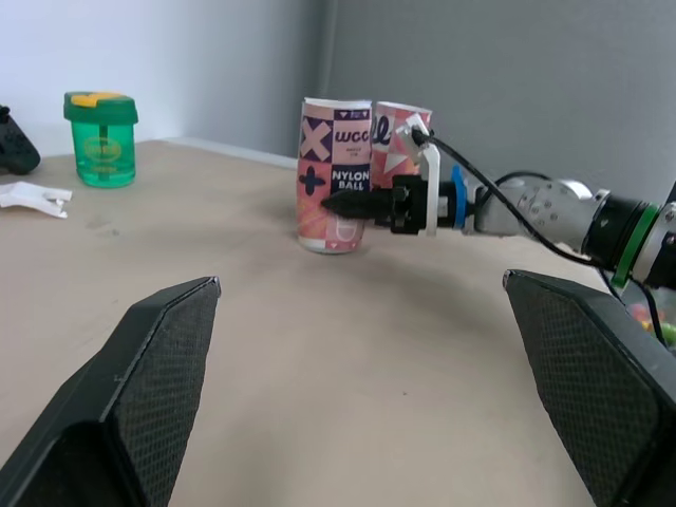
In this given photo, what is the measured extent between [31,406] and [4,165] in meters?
0.408

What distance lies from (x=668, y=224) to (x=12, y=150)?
666mm

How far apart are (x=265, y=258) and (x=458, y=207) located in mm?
190

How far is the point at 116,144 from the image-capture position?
1.610 feet

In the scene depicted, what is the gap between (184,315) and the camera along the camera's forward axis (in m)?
0.081

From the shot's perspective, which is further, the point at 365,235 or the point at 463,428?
the point at 365,235

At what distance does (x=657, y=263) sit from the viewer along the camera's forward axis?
12.04 inches

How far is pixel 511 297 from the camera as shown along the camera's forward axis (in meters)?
0.103

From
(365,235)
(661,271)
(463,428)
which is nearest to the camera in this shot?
(463,428)

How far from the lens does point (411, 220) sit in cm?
39.8

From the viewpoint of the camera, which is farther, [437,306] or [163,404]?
[437,306]

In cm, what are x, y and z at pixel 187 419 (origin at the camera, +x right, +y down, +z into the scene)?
(-3.0, 3.3, 8.0)

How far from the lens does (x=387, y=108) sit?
49.1 centimetres

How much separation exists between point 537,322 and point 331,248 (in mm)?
338

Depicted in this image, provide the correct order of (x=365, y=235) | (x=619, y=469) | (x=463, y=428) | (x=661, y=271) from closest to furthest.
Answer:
(x=619, y=469) < (x=463, y=428) < (x=661, y=271) < (x=365, y=235)

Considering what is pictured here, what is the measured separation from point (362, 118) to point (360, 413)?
278 millimetres

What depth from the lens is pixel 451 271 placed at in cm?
42.9

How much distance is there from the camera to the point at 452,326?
330 mm

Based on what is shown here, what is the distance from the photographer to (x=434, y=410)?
0.240 metres

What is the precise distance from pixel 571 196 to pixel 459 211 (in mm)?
94

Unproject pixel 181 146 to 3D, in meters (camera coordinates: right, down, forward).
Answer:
(-0.313, -0.213, 0.819)

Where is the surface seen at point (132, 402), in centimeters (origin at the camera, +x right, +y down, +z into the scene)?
(-3.0, 2.2, 6.1)

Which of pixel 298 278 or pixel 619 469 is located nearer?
pixel 619 469
